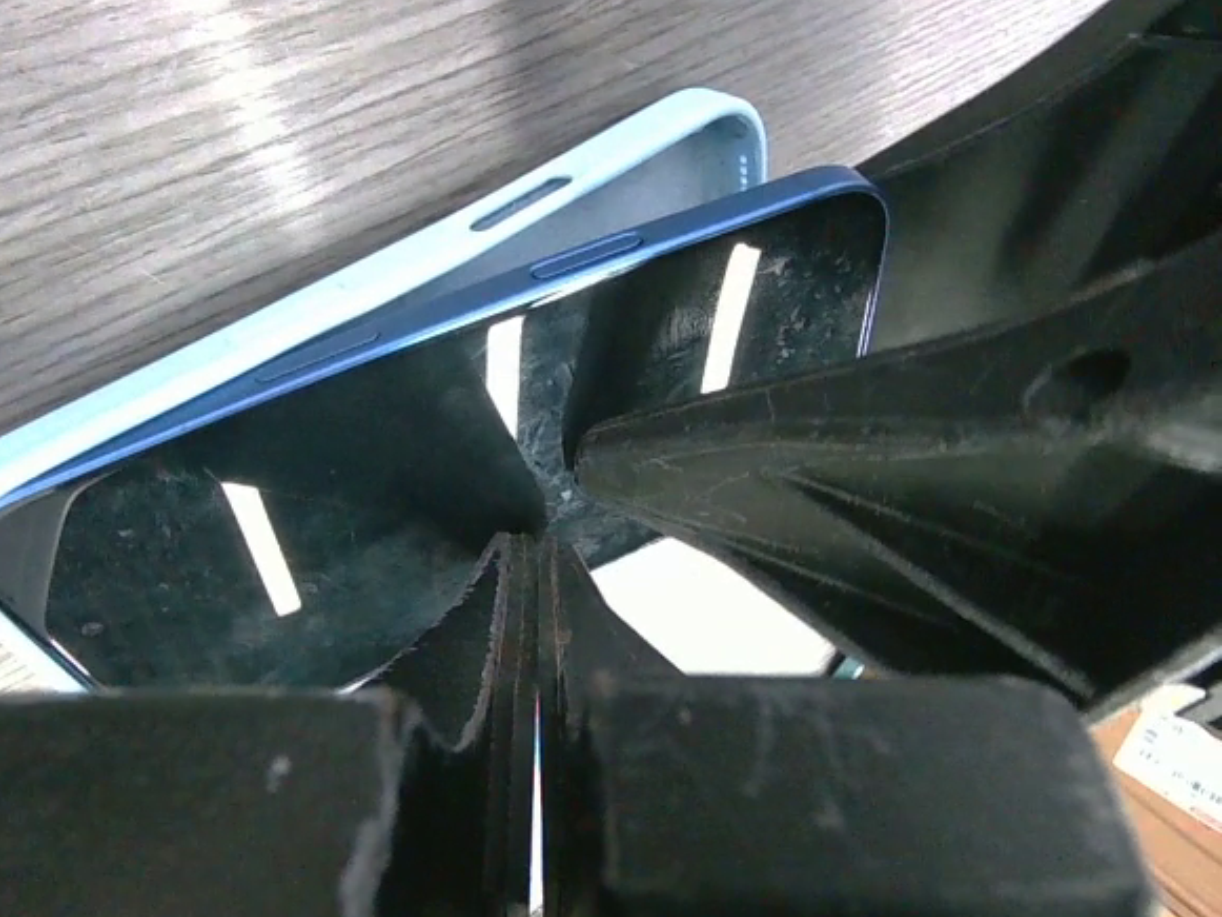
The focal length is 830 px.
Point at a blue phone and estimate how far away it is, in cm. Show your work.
Location: (280, 528)
Endpoints: (42, 644), (883, 257)
Size in the image = √((883 - 42)² + (644 - 257)²) = 926 px
True size ≈ 15.0 cm
Distance from the camera = focal length · true size / size in the image = 830 · 15.0 / 926 = 13.4 cm
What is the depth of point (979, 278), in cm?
14.4
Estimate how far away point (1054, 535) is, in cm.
10.3
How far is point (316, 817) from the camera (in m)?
0.031
